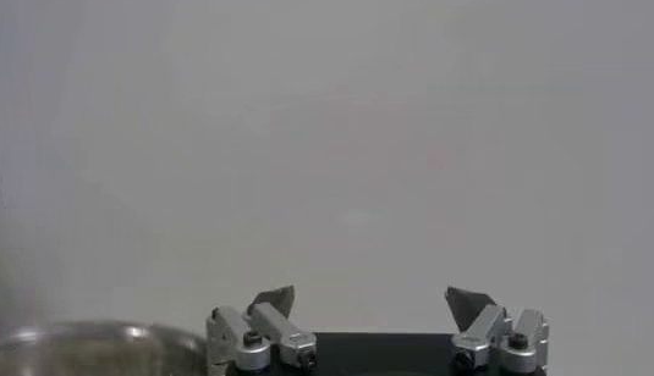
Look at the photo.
distance from camera to pixel column 102, row 154:
754 mm
which farther pixel column 476, row 17 vs pixel column 300, row 309:
pixel column 300, row 309
distant one of pixel column 146, row 309, pixel column 367, row 159:
pixel column 146, row 309
pixel column 33, row 245 / pixel column 489, row 6 distance:
923 mm
dist pixel column 102, row 154 to pixel column 367, row 159:
524 mm
pixel column 489, row 6 z distance from camera:
430 mm
